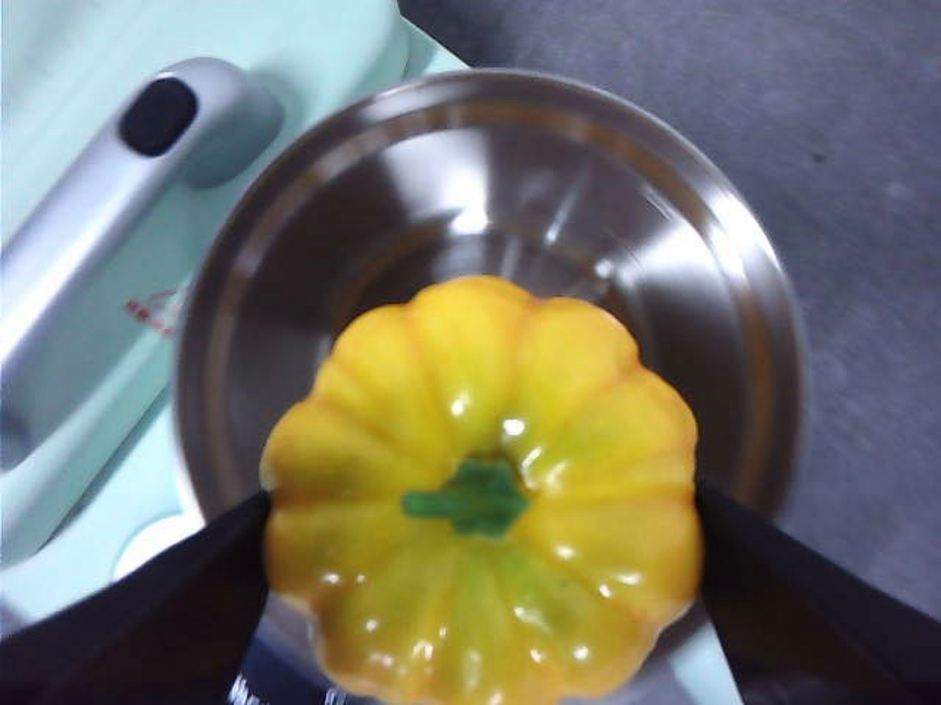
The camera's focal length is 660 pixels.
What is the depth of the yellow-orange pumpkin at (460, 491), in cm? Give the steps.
Physical span ≈ 6.7 cm
Edge pixels: (273, 500), (692, 482)
Apparent span = √((692 - 273)² + (500 - 482)²) = 419 px
Depth = focal length · physical span / apparent span = 660 · 6.7 / 419 = 10.6 cm
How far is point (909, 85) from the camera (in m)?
0.318
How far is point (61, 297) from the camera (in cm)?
17.9
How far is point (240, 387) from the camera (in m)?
0.183
